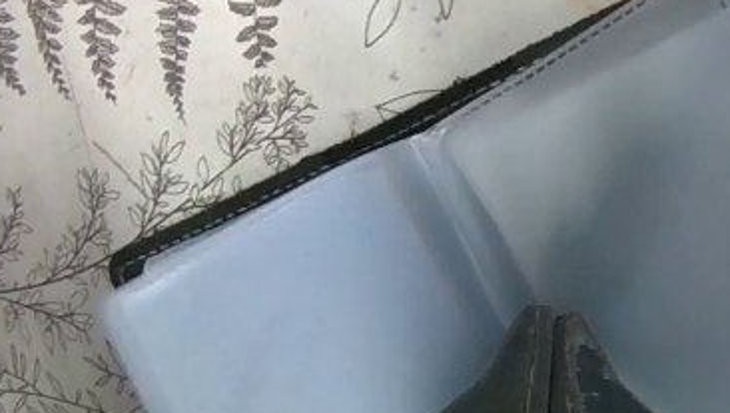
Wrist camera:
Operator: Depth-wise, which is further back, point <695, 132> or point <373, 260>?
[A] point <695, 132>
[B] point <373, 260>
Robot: B
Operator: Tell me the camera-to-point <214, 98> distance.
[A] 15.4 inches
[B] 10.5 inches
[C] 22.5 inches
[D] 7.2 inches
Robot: D
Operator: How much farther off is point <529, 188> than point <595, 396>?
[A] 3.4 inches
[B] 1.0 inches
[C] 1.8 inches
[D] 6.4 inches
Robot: C
